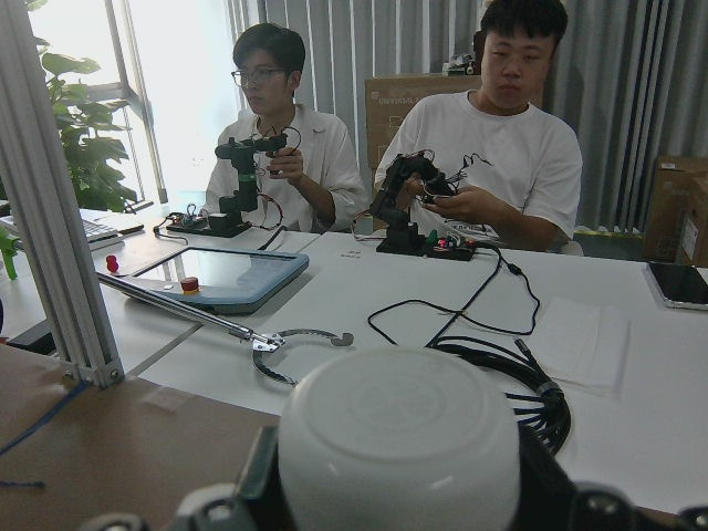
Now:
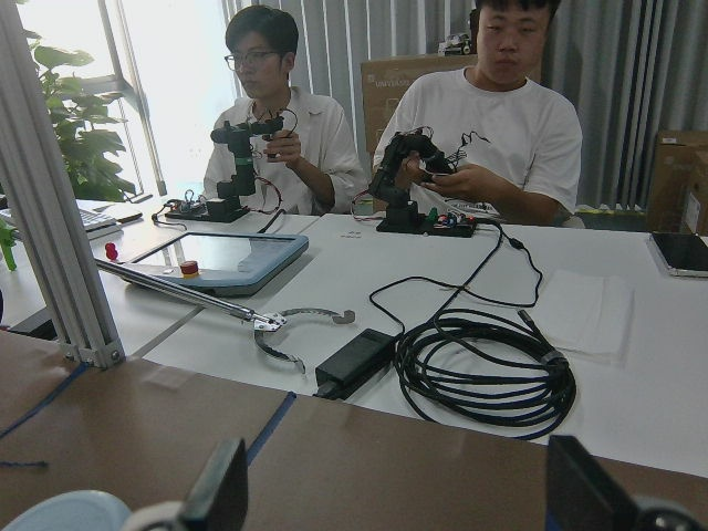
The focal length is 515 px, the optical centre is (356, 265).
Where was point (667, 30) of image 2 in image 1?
[668, 57]
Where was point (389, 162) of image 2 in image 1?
[391, 183]
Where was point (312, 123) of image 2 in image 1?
[315, 140]
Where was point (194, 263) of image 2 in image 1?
[194, 280]
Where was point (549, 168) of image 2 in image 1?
[549, 193]
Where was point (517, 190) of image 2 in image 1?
[516, 214]
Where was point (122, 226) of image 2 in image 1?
[123, 237]
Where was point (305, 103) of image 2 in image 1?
[310, 121]
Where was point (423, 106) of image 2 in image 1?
[425, 127]
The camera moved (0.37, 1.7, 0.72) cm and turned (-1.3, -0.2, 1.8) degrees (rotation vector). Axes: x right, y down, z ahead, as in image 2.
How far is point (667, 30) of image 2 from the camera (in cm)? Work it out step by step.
Match in image 1: (668, 57)
Lens distortion: small
With the camera's turn undone = (668, 57) rotated by (1.3, 0.2, -1.8) degrees = (667, 33)
Disparity in y = 33 - 30 = 3 px, too small to triangulate
Estimated depth ~ 264.9 cm
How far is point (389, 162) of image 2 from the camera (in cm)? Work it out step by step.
Match in image 1: (391, 183)
Lens distortion: small
With the camera's turn undone = (391, 183) rotated by (1.3, 0.2, -1.8) degrees = (390, 170)
Disparity in y = 170 - 162 = 8 px, too small to triangulate
Estimated depth ~ 109.1 cm
